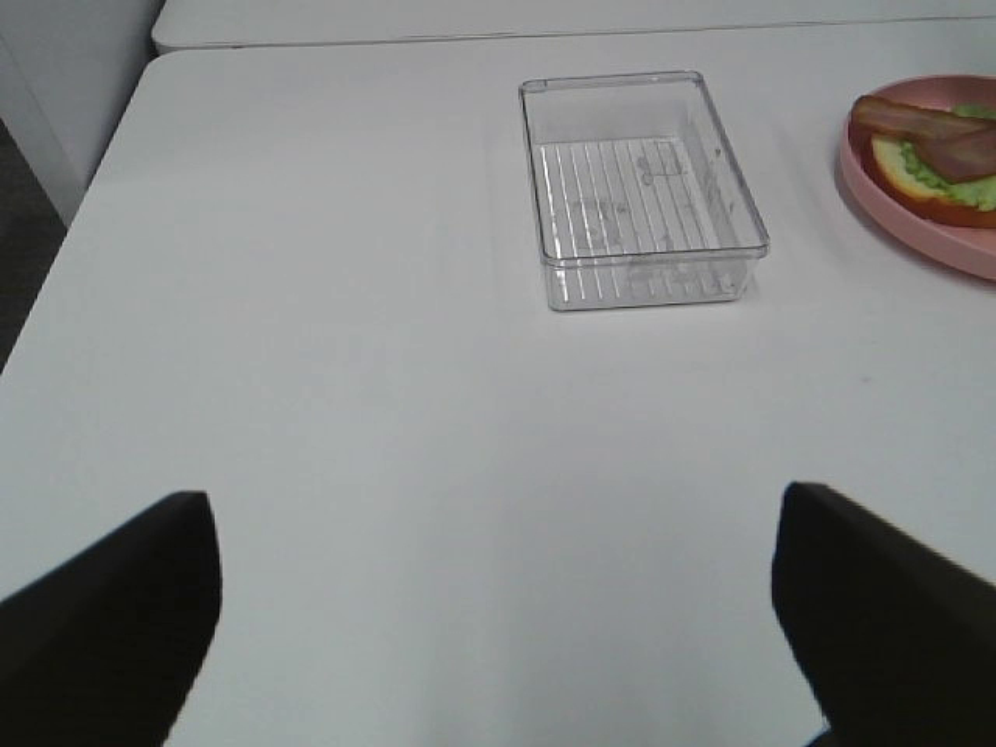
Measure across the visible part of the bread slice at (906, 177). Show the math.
Real span ≈ 8.4 cm
Opposite edges: (868, 149), (974, 226)
Apparent span = √((974 − 868)² + (226 − 149)²) = 131 px
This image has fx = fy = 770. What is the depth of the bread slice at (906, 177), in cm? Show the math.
Depth = focal length × real span ÷ apparent span = 770 × 8.4 ÷ 131 = 49.4 cm
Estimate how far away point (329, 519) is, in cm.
38.9
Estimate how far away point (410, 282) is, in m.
0.50
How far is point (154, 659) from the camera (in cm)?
10.0
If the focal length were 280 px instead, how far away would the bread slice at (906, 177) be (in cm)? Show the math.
Depth = focal length × real span ÷ apparent span = 280 × 8.4 ÷ 131 = 18.0 cm
